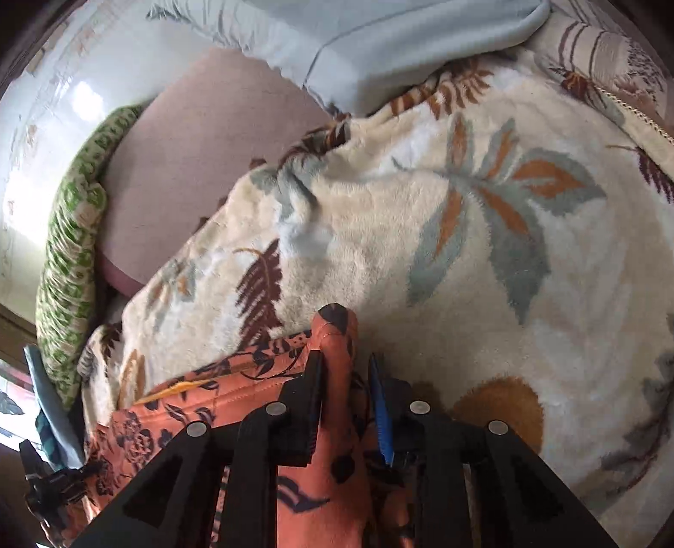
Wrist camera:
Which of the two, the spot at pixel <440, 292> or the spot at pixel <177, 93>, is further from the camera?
the spot at pixel <177, 93>
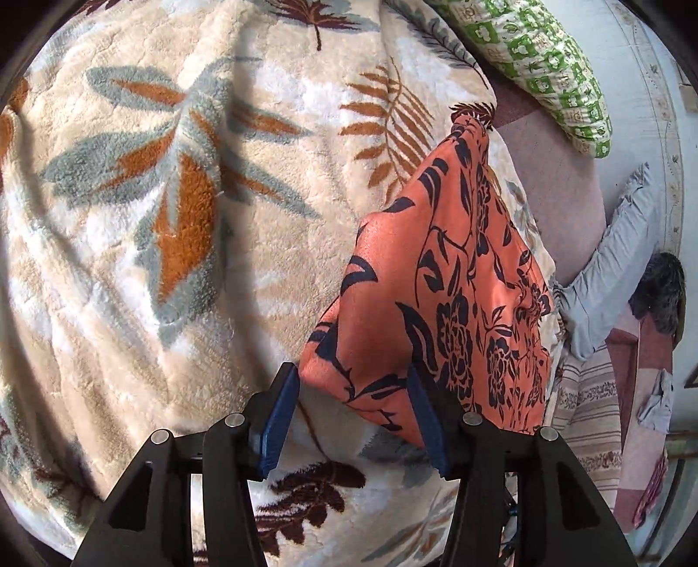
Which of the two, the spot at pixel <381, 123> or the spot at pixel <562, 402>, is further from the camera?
the spot at pixel <562, 402>
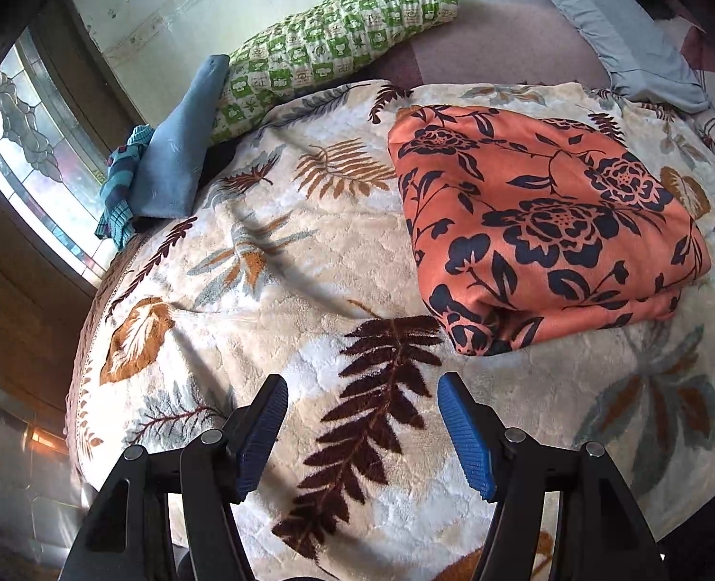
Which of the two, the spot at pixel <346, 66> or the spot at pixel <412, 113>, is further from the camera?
the spot at pixel <346, 66>
